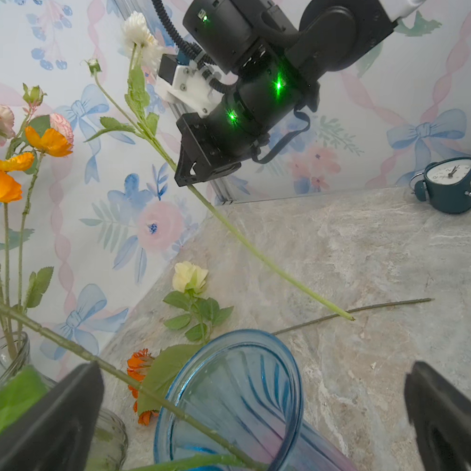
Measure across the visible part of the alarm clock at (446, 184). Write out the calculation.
Actual span ≈ 8.9 cm
Edges: (442, 162), (452, 213)
Span in the image = √((452 − 442)² + (213 − 162)²) = 52 px
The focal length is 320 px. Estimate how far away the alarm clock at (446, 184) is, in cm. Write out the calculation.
Depth = focal length × actual span / span in the image = 320 × 8.9 / 52 = 54.8 cm
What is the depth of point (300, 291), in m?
0.54
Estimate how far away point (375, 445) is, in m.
0.33
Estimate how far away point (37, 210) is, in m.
0.60
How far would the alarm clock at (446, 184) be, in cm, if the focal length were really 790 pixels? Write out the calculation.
Depth = focal length × actual span / span in the image = 790 × 8.9 / 52 = 135.2 cm
